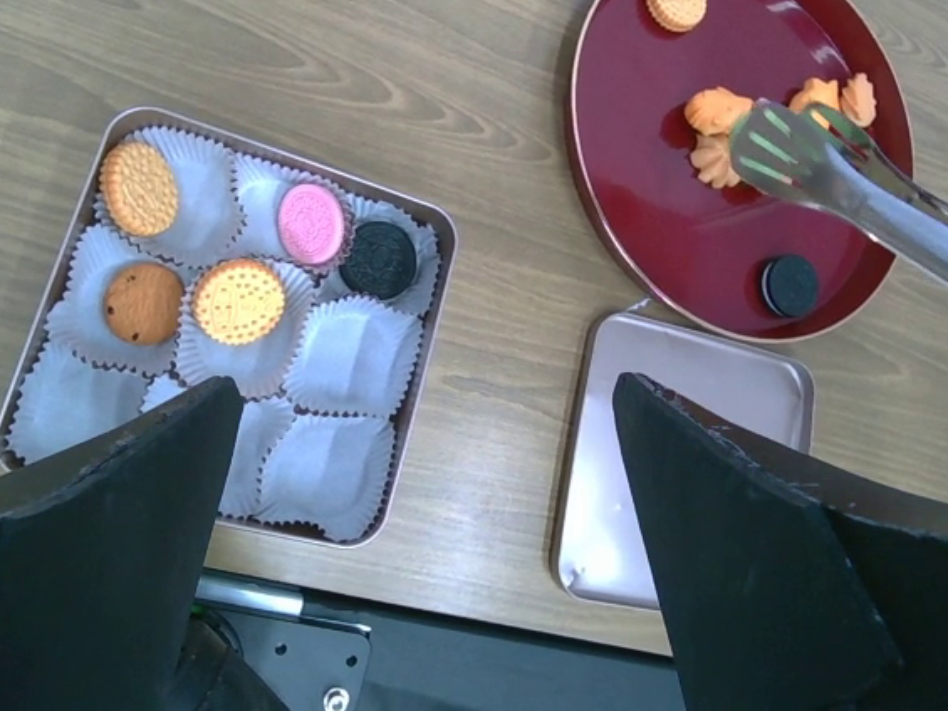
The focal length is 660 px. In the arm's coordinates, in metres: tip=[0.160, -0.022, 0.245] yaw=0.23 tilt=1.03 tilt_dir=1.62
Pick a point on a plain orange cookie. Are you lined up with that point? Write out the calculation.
Plain orange cookie: pixel (237, 304)
Spot straight below the gripper: (319, 395)
Gap right in the image ≈ -0.042 m
Gap up in the image ≈ 0.046 m
Image right, in the arm's axes = (cos(yaw), sin(yaw)) = (cos(0.23), sin(0.23)) = (0.974, 0.228)
Image up, in the arm's axes = (-sin(yaw), cos(yaw)) = (-0.228, 0.974)
Move = gap right × image right + gap up × image up = -0.042 × (0.974, 0.228) + 0.046 × (-0.228, 0.974) = (-0.051, 0.035) m
Goal = tip + move = (0.160, -0.022) + (-0.051, 0.035) = (0.109, 0.013) m
Distance to move = √((-0.051)² + 0.035²) = 0.062 m
Lined up (within 0.02 m)? 0.062 ≥ 0.02, so no
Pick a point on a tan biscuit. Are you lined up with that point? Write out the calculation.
Tan biscuit: pixel (136, 183)
Spot straight below the gripper: (319, 395)
Gap right in the image ≈ -0.091 m
Gap up in the image ≈ 0.102 m
Image right, in the arm's axes = (cos(yaw), sin(yaw)) = (cos(0.23), sin(0.23)) = (0.974, 0.228)
Image up, in the arm's axes = (-sin(yaw), cos(yaw)) = (-0.228, 0.974)
Move = gap right × image right + gap up × image up = -0.091 × (0.974, 0.228) + 0.102 × (-0.228, 0.974) = (-0.112, 0.079) m
Goal = tip + move = (0.160, -0.022) + (-0.112, 0.079) = (0.048, 0.057) m
Distance to move = √((-0.112)² + 0.079²) = 0.137 m
Lined up (within 0.02 m)? 0.137 ≥ 0.02, so no
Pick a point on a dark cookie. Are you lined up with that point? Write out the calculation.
Dark cookie: pixel (380, 267)
Spot straight below the gripper: (319, 395)
Gap right in the image ≈ 0.034 m
Gap up in the image ≈ 0.070 m
Image right, in the arm's axes = (cos(yaw), sin(yaw)) = (cos(0.23), sin(0.23)) = (0.974, 0.228)
Image up, in the arm's axes = (-sin(yaw), cos(yaw)) = (-0.228, 0.974)
Move = gap right × image right + gap up × image up = 0.034 × (0.974, 0.228) + 0.070 × (-0.228, 0.974) = (0.017, 0.076) m
Goal = tip + move = (0.160, -0.022) + (0.017, 0.076) = (0.177, 0.054) m
Distance to move = √(0.017² + 0.076²) = 0.078 m
Lined up (within 0.02 m)? 0.078 ≥ 0.02, so no
